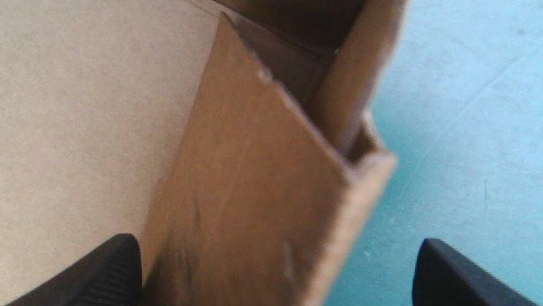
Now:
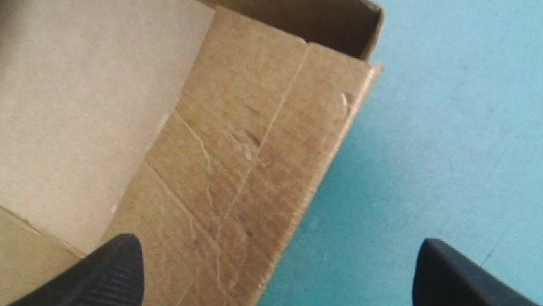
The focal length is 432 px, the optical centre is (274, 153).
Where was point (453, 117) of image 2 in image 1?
[494, 116]
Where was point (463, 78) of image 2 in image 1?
[517, 51]
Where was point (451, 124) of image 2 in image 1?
[491, 128]
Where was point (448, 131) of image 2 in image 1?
[486, 140]
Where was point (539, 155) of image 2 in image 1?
out of view
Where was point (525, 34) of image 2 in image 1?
out of view
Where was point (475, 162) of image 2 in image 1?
[524, 188]
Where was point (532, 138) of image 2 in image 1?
out of view
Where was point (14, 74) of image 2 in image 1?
out of view
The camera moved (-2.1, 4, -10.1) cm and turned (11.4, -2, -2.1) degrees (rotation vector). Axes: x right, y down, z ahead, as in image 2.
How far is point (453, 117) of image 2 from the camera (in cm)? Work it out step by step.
In image 1: (494, 116)
Lens distortion: small
Without the rotation = (494, 116) rotated by (-11.4, 2, 2.1) degrees = (514, 211)
Shift in y = 211 - 117 = 94 px
Pixels from centre = 211 - 153 = 58 px
Depth = (focal length * move down - pixels from centre * move ahead) / shift = (432 * 4 - 58 * (-10.1)) / 94 = (1728 - (-585.8)) / 94 = 2313.8 / 94 = 24.6 cm
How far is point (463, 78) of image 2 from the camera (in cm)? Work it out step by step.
In image 1: (517, 51)
Lens distortion: small
Without the rotation = (517, 51) rotated by (-11.4, 2, 2.1) degrees = (533, 147)
Shift in x = 533 - 463 = 70 px
Pixels from centre = 533 - 274 = 259 px
Depth = (focal length * move right - pixels from centre * move ahead) / shift = (432 * (-2.1) - 259 * (-10.1)) / 70 = (-907.2 - (-2615.9)) / 70 = 1708.7 / 70 = 24.4 cm
